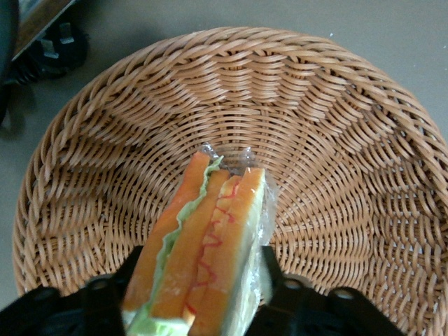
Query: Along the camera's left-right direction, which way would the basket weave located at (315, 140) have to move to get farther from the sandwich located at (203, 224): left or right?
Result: Right.
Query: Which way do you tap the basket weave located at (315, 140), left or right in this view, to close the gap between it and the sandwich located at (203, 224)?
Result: Left.
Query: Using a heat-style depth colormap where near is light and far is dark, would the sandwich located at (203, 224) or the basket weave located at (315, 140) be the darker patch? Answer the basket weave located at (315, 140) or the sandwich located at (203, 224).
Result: The basket weave.
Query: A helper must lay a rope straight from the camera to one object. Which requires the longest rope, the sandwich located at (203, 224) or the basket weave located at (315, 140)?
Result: The basket weave.
